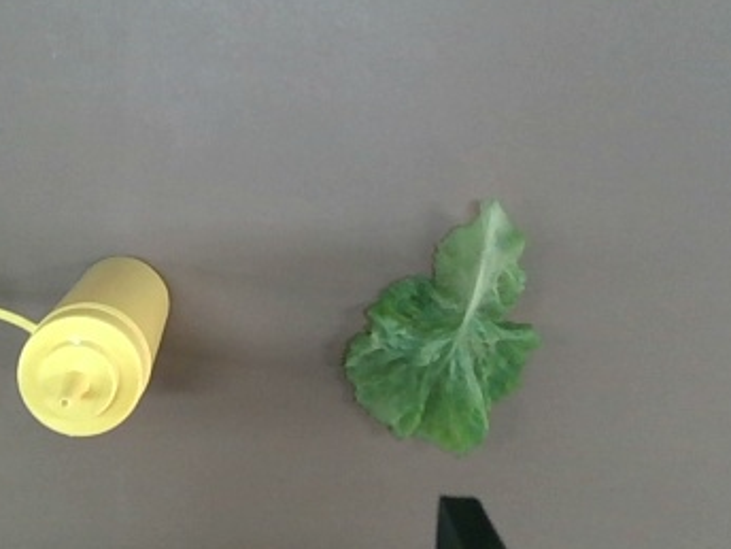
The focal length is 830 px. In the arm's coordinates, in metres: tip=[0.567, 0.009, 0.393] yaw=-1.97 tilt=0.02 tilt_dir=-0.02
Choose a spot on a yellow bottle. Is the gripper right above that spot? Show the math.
Yellow bottle: at (86, 362)
Going straight down, the gripper lands at: (241, 248)
Gap right in the picture ≈ -0.072 m
Gap up in the picture ≈ -0.033 m
Picture right, in the arm's axes = (cos(yaw), sin(yaw)) = (cos(-1.97), sin(-1.97)) = (-0.389, -0.921)
Picture up, in the arm's axes = (-sin(yaw), cos(yaw)) = (0.921, -0.389)
Move = gap right * picture right + gap up * picture up = -0.072 * (-0.389, -0.921) + (-0.033) * (0.921, -0.389) = (-0.002, 0.079) m
Target = tip + move = (0.567, 0.009) + (-0.002, 0.079) = (0.565, 0.088) m
Length of the move = sqrt((-0.002)^2 + 0.079^2) = 0.079 m
Lined up (within 0.02 m)? 0.079 >= 0.02, so no
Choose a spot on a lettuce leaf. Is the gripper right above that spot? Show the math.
Lettuce leaf: at (434, 356)
Going straight down, the gripper lands at: (241, 248)
Gap right in the picture ≈ 0.128 m
Gap up in the picture ≈ -0.072 m
Picture right, in the arm's axes = (cos(yaw), sin(yaw)) = (cos(-1.97), sin(-1.97)) = (-0.389, -0.921)
Picture up, in the arm's axes = (-sin(yaw), cos(yaw)) = (0.921, -0.389)
Move = gap right * picture right + gap up * picture up = 0.128 * (-0.389, -0.921) + (-0.072) * (0.921, -0.389) = (-0.116, -0.090) m
Target = tip + move = (0.567, 0.009) + (-0.116, -0.090) = (0.451, -0.081) m
Length of the move = sqrt((-0.116)^2 + (-0.090)^2) = 0.147 m
Lined up (within 0.02 m)? 0.147 >= 0.02, so no
